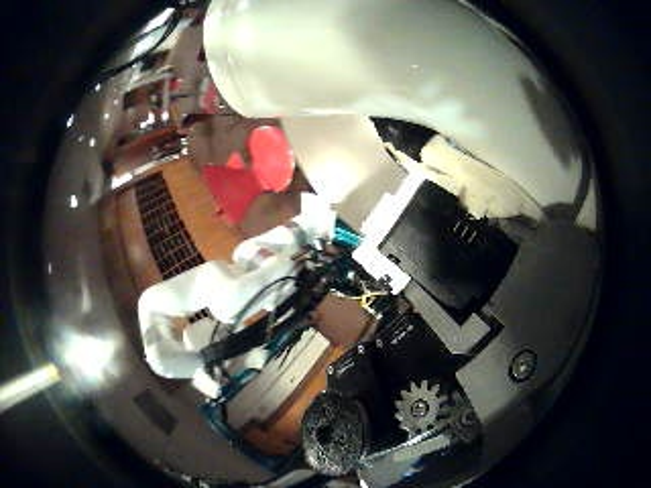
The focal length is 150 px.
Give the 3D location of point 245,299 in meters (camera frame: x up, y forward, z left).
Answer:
(-0.106, 0.243, 0.139)

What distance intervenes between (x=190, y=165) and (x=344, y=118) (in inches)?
165.30

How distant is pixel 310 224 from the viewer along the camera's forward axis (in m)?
0.48

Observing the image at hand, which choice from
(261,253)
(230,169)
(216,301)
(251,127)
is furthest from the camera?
(251,127)

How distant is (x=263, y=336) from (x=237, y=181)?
1094 mm

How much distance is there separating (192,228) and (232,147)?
182.9cm

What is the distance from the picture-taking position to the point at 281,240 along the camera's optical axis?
1.353ft

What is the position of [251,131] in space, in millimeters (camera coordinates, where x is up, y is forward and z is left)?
(1235, 1416, 827)

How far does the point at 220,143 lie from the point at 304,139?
244.9cm

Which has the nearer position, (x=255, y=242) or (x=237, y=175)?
(x=255, y=242)

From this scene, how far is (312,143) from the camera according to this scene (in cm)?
35.9

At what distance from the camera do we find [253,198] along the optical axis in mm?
1038

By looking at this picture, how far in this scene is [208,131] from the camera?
73.94 inches

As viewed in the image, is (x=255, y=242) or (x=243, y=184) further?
(x=243, y=184)

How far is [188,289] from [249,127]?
1.91m

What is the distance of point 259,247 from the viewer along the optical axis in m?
0.36

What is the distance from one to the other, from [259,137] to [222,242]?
2518 mm

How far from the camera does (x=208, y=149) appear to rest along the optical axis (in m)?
2.13

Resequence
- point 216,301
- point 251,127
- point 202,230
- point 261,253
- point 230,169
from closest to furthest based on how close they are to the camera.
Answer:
point 216,301
point 261,253
point 230,169
point 251,127
point 202,230

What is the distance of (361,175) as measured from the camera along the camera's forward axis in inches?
13.10

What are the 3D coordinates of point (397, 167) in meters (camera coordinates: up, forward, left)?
(0.147, 0.279, -0.150)

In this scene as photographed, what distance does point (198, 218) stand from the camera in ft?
8.33

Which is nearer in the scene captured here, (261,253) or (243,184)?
(261,253)
